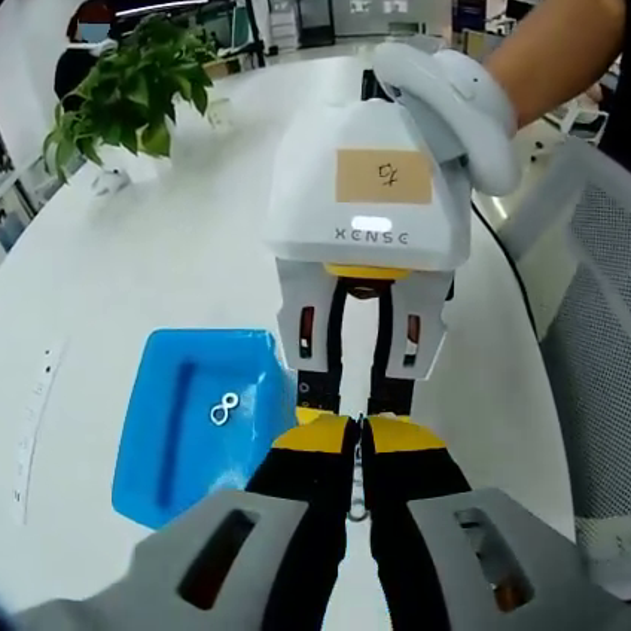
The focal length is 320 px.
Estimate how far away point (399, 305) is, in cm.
14.7
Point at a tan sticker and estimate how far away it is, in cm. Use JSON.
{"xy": [371, 176], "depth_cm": 8.2}
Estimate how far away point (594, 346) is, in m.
0.236
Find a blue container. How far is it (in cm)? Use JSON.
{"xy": [179, 459], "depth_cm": 20.1}
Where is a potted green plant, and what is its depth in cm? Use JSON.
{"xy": [133, 84], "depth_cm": 34.1}
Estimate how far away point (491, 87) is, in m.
0.074
